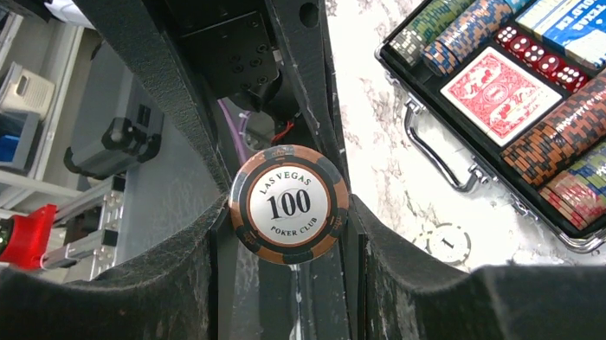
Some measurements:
Question: fingertips—the handle at [477, 177] distance?
Answer: 24.8 cm

